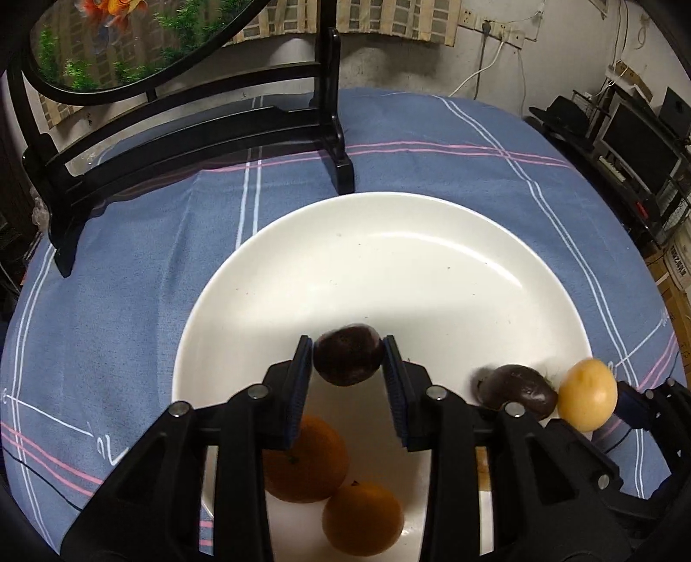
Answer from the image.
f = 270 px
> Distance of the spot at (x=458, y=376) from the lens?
14 cm.
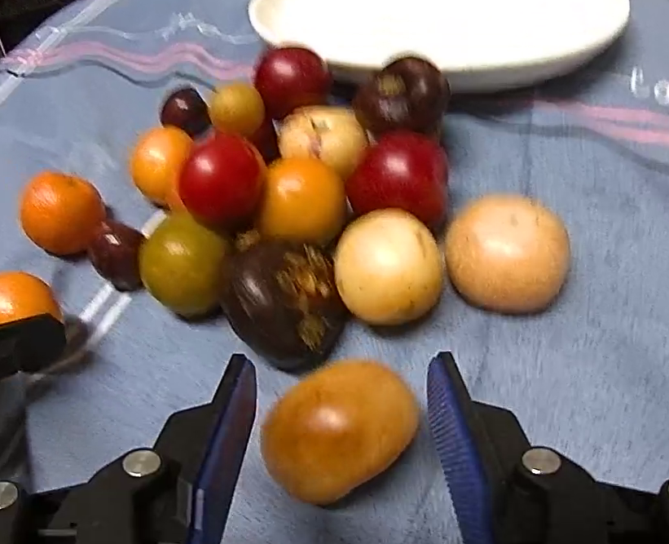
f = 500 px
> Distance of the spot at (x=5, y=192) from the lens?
28 cm.
